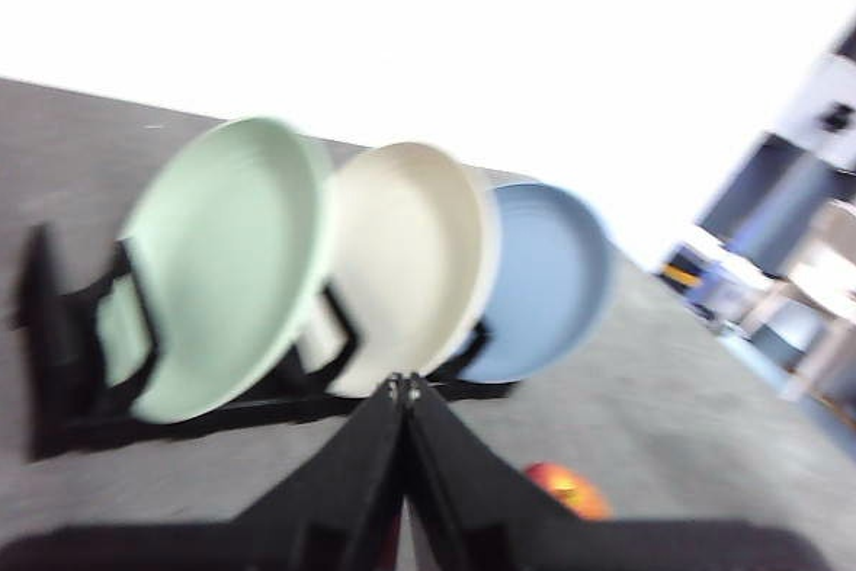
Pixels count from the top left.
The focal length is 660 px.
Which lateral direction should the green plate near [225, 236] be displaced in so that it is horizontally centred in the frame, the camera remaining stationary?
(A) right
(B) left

(A)

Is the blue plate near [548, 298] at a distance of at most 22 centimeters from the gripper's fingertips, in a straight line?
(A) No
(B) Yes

(A)

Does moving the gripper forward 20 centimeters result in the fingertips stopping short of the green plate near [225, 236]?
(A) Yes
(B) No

(A)

